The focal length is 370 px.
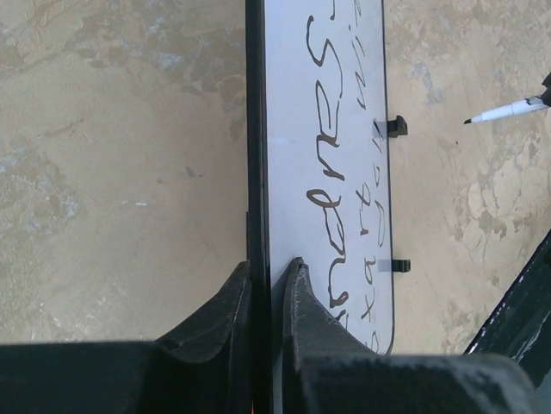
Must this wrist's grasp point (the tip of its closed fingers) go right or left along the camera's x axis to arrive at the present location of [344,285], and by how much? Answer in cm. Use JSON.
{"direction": "right", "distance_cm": 4.3}

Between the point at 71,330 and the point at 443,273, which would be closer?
the point at 71,330

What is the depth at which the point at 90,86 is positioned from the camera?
336 millimetres

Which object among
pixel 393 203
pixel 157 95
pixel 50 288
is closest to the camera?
pixel 50 288

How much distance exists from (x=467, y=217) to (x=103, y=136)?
0.41 metres

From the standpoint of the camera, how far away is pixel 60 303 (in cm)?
32.0

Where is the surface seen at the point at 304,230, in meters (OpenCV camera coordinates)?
(0.013, 0.010, 0.159)

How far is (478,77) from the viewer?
0.46m

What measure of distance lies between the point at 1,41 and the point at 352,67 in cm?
29.4

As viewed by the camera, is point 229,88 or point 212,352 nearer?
point 212,352

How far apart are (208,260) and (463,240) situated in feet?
1.00

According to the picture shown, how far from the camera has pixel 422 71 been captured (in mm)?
436

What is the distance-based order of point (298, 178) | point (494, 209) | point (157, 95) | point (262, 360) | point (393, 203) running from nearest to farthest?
point (262, 360) → point (298, 178) → point (157, 95) → point (393, 203) → point (494, 209)

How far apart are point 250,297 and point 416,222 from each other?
13.95 inches

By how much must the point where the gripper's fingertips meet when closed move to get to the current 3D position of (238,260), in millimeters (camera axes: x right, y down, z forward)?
(-34, 26, 216)

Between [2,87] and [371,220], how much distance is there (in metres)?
0.33

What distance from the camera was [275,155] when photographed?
0.438 ft

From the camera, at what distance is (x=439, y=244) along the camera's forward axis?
1.410 ft

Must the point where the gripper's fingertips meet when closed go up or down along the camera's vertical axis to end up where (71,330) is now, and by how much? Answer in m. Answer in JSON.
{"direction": "down", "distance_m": 0.080}

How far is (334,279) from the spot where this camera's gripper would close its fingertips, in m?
0.07

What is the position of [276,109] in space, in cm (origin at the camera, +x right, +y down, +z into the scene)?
(0.1, -3.6, 13.7)

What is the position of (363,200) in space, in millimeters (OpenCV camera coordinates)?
(66, -5, 275)

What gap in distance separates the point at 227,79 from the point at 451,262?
0.33 meters

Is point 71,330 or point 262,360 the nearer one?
point 262,360

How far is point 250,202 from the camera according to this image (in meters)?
0.13

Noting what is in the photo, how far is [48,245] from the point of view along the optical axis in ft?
1.05

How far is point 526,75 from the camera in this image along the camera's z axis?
19.00 inches
